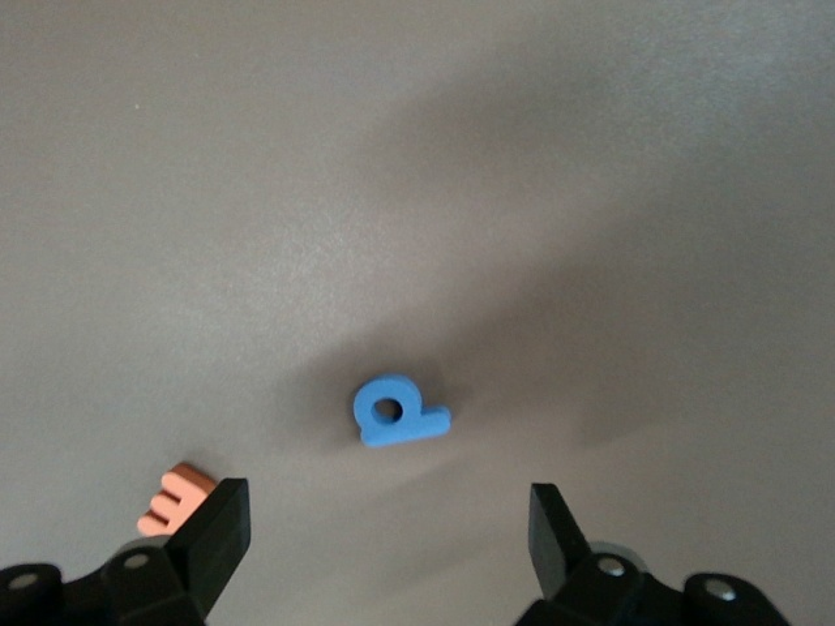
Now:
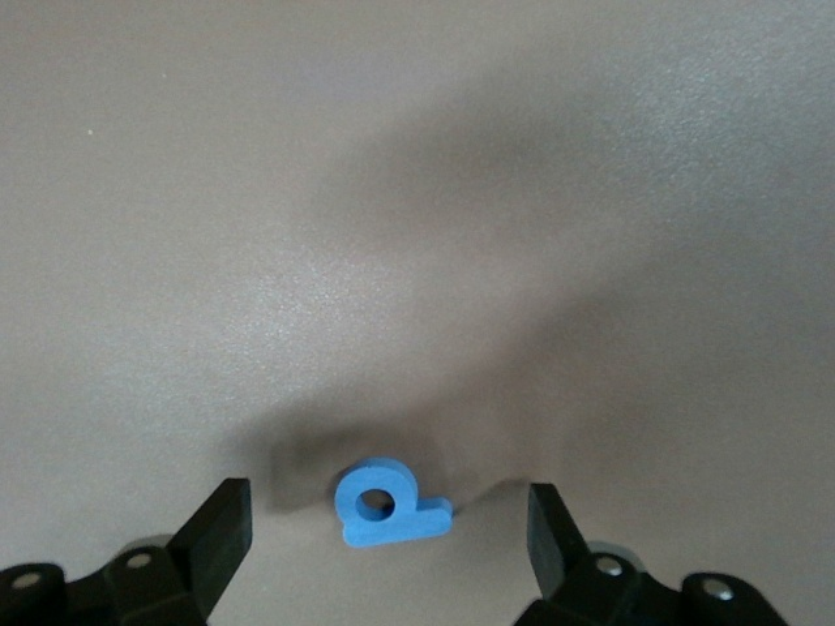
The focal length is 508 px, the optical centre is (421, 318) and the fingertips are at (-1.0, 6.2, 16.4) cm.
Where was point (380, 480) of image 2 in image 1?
[390, 391]
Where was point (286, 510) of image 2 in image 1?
[312, 421]
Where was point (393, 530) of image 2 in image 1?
[402, 431]
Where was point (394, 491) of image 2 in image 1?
[402, 400]
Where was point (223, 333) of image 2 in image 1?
[255, 275]
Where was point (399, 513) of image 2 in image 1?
[407, 417]
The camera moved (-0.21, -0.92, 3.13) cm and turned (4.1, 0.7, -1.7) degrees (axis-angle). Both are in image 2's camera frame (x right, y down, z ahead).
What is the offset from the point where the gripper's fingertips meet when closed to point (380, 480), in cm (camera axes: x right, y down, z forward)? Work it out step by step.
Same point in image 1: (390, 391)
Lens distortion: small
Without the rotation = (390, 391) rotated by (-4.1, -0.7, 1.7) degrees = (381, 428)
Disparity in y = 428 - 480 = -52 px
Pixels from centre = 428 - 318 = 110 px
Depth = (focal length * move down - pixels from centre * move ahead) / disparity = (508 * (-0.92) - 110 * 3.13) / (-52) = (-467.36 - 344.3) / (-52) = -811.66 / (-52) = 15.6 cm
Right of the camera = (x - centre x) * depth / focal length = (380 - 421) * 15.6 / 508 = -1.3 cm
Down from the camera = (y - centre y) * depth / focal length = (480 - 318) * 15.6 / 508 = 5.0 cm
Offset = (right, down, depth) - fingertips = (-1.3, 5.0, 15.6) - (-1.0, 6.2, 16.4) = (-0.3, -1.2, -0.8) cm
If I closed now, would that point be between the fingertips? maybe
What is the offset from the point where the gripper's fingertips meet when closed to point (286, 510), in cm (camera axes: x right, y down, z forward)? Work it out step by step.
Same point in image 1: (312, 421)
Lens distortion: small
Without the rotation = (312, 421) rotated by (-4.1, -0.7, 1.7) degrees = (300, 456)
Disparity in y = 456 - 510 = -54 px
Pixels from centre = 456 - 318 = 138 px
Depth = (focal length * move down - pixels from centre * move ahead) / disparity = (508 * (-0.92) - 138 * 3.13) / (-54) = (-467.36 - 431.94) / (-54) = -899.3 / (-54) = 16.7 cm
Right of the camera = (x - centre x) * depth / focal length = (286 - 421) * 16.7 / 508 = -4.4 cm
Down from the camera = (y - centre y) * depth / focal length = (510 - 318) * 16.7 / 508 = 6.3 cm
Offset = (right, down, depth) - fingertips = (-4.4, 6.3, 16.7) - (-1.0, 6.2, 16.4) = (-3.4, 0.1, 0.3) cm
If I closed now, would that point be between the fingertips? maybe
